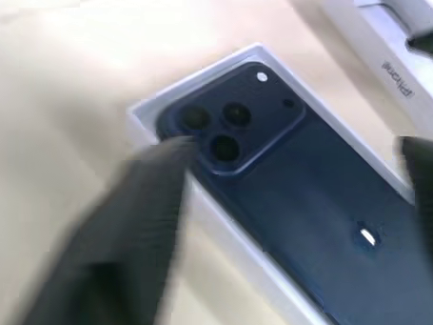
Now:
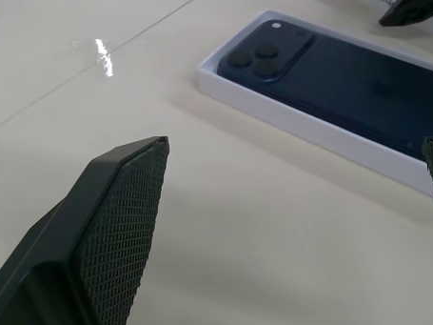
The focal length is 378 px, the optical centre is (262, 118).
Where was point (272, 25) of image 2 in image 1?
[257, 74]
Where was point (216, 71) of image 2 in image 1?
[154, 126]
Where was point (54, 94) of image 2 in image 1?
out of view
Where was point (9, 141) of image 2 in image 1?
out of view
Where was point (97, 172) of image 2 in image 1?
on the gripper
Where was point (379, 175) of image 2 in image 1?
out of view
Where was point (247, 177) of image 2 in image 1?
hidden
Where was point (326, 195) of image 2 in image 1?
out of view
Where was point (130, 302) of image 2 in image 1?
on the gripper
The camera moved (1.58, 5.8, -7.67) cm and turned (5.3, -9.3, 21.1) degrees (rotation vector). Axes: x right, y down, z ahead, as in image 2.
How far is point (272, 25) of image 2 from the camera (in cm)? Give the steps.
Match in image 1: (257, 74)
Lens distortion: small
Without the rotation = (257, 74) rotated by (-5.3, 9.3, -21.1) degrees = (308, 102)
Parallax in y = 102 − 25 = 77 px
Pixels from centre = 102 − 118 = -16 px
Depth = (focal length × move down − pixels from centre × move ahead) / parallax = (378 × 5.8 − (-16) × (-7.67)) / 77 = (2192.4 − 122.72) / 77 = 2069.68 / 77 = 26.9 cm
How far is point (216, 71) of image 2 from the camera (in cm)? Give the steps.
Match in image 1: (154, 126)
Lens distortion: small
Without the rotation = (154, 126) rotated by (-5.3, 9.3, -21.1) degrees = (232, 186)
Parallax in y = 186 − 71 = 115 px
Pixels from centre = 186 − 118 = 68 px
Depth = (focal length × move down − pixels from centre × move ahead) / parallax = (378 × 5.8 − 68 × (-7.67)) / 115 = (2192.4 − (-521.56)) / 115 = 2713.96 / 115 = 23.6 cm
